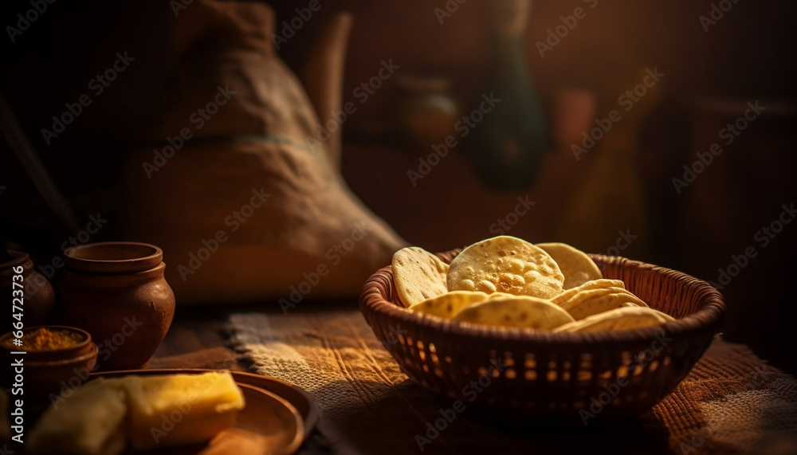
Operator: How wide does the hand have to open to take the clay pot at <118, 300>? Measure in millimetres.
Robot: 109 mm
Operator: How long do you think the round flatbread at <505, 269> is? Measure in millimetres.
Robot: 94 mm
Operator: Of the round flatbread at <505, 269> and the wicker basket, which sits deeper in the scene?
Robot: the round flatbread
